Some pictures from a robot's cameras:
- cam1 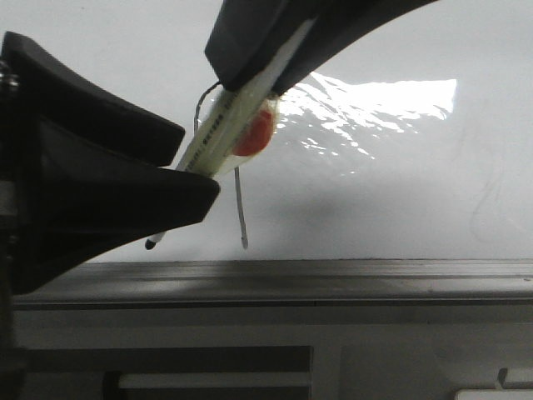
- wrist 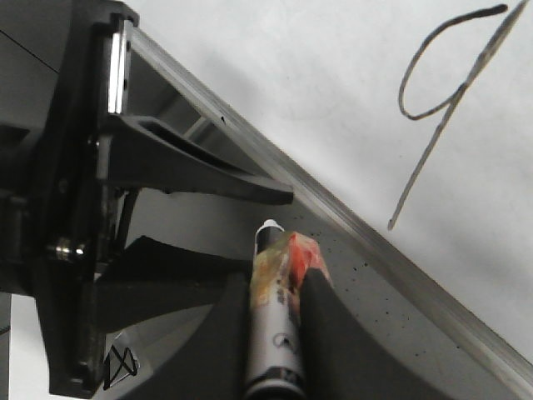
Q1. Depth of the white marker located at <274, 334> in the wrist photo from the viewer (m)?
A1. 0.088 meters

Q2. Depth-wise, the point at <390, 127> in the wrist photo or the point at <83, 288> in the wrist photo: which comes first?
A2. The point at <83, 288> in the wrist photo

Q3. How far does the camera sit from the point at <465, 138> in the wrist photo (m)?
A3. 0.177 meters

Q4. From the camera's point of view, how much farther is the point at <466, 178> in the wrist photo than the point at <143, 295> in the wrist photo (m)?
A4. 0.032 meters

